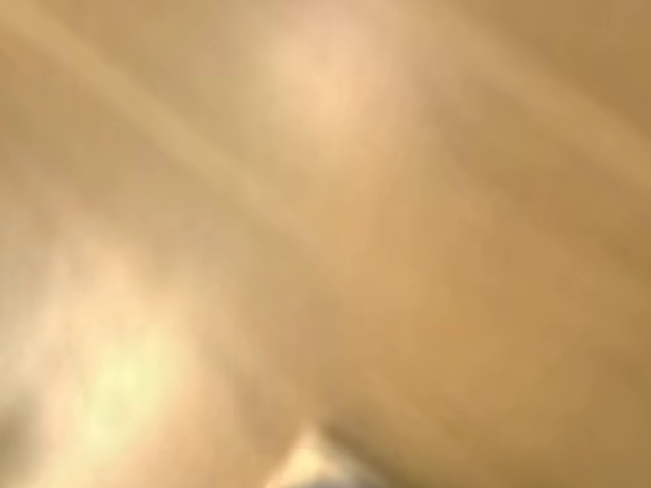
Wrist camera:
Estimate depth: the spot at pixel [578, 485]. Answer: Its depth is about 28.9 cm.
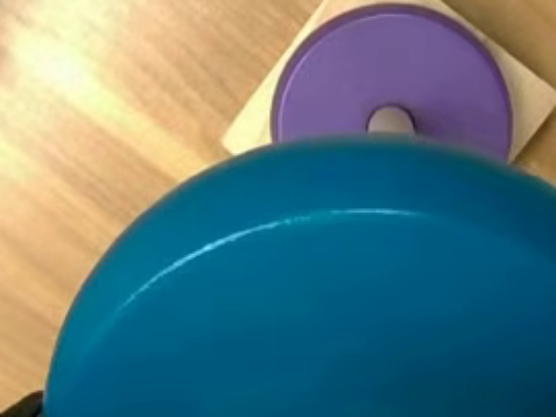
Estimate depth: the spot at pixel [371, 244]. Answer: Its depth is about 6.5 cm.
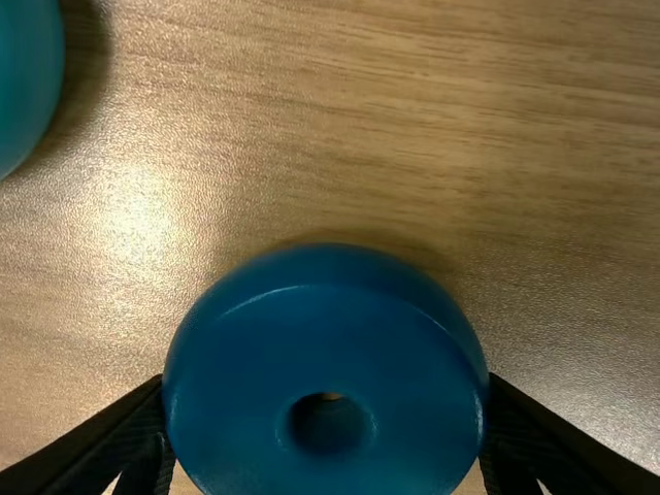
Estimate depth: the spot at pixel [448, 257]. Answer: Its depth is about 8.7 cm.
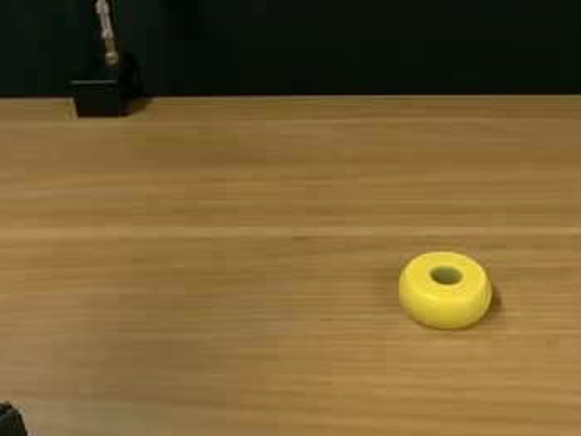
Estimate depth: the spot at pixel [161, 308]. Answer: Its depth is about 36.6 cm.
